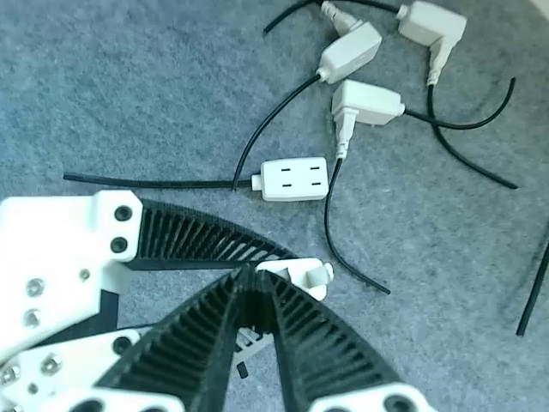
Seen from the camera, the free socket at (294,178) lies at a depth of 28.1 cm.
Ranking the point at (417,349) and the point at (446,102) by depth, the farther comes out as the point at (446,102).
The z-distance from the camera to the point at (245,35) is 31.5 cm.
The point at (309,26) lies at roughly 32.7 cm from the camera.
